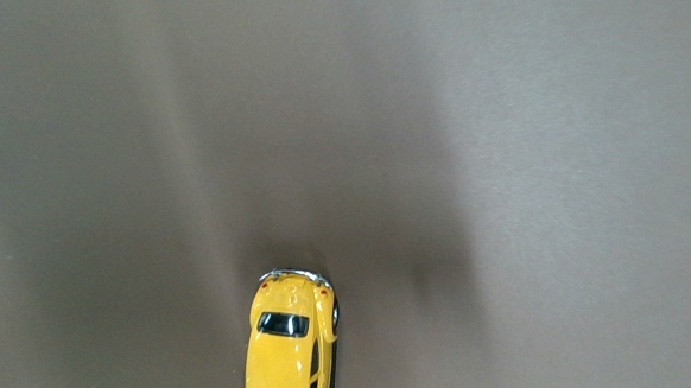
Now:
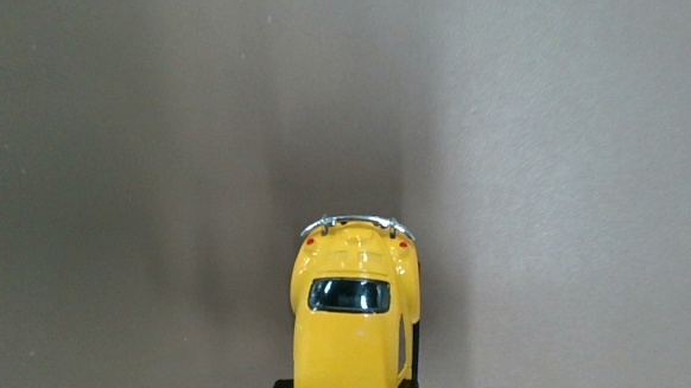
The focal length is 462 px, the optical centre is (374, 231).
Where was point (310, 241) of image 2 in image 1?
moved
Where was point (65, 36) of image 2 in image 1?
[118, 376]
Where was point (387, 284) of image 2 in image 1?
moved
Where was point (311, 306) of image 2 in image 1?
moved
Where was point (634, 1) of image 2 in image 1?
[487, 303]
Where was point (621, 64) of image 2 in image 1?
[490, 343]
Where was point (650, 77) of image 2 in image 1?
[512, 348]
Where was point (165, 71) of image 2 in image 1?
out of view
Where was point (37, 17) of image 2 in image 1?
[98, 367]
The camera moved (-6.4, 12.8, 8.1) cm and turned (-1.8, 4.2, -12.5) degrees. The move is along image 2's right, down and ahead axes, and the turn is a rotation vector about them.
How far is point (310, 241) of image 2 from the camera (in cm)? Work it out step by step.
Match in image 1: it moved, so can't triangulate
Depth ≈ 15.9 cm
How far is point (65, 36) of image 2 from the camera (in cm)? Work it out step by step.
Match in image 1: (118, 376)
Lens distortion: small
Corrected for the turn = (118, 376) rotated by (1.8, -4.2, 12.5) degrees = (49, 302)
Parallax in y = 302 − 36 = 266 px
Pixels from centre = 302 − 231 = 71 px
Depth = (focal length × move down − pixels from centre × move ahead) ÷ parallax = (462 × 12.8 − 71 × 8.1) ÷ 266 = (5913.6 − 575.1) ÷ 266 = 5338.5 ÷ 266 = 20.1 cm
